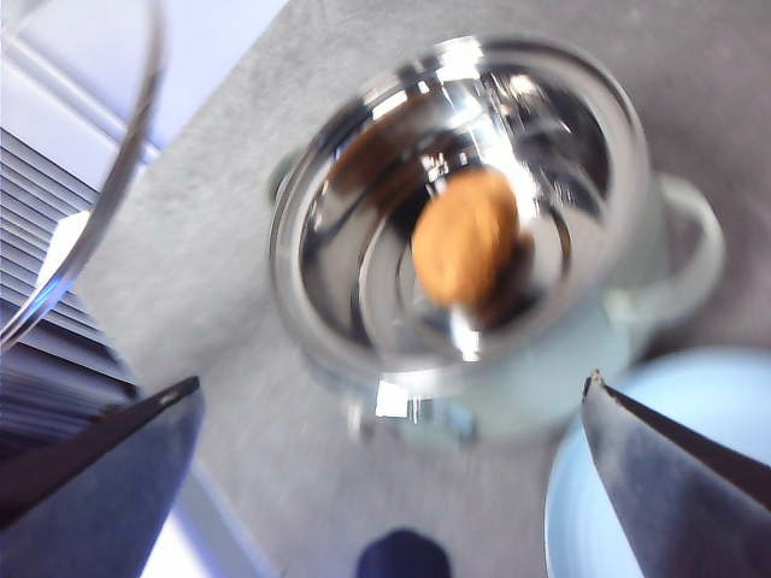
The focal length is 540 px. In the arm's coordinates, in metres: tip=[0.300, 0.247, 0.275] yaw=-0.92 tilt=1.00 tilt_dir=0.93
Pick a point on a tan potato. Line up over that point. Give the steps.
Tan potato: at (465, 234)
Where the gripper would land: (553, 538)
Error right in the picture ≈ -0.015 m
Error up in the picture ≈ 0.165 m
Picture right, in the arm's axes = (cos(yaw), sin(yaw)) = (cos(-0.92), sin(-0.92)) = (0.606, -0.796)
Picture up, in the arm's axes = (-sin(yaw), cos(yaw)) = (0.796, 0.606)
Move = error right · picture right + error up · picture up = -0.015 · (0.606, -0.796) + 0.165 · (0.796, 0.606) = (0.122, 0.112) m
New position = tip + move = (0.300, 0.247) + (0.122, 0.112) = (0.422, 0.359) m
Length of the move = √(0.122² + 0.112²) = 0.166 m
Lined up to begin with (within 0.02 m)? 0.166 ≥ 0.02, so no
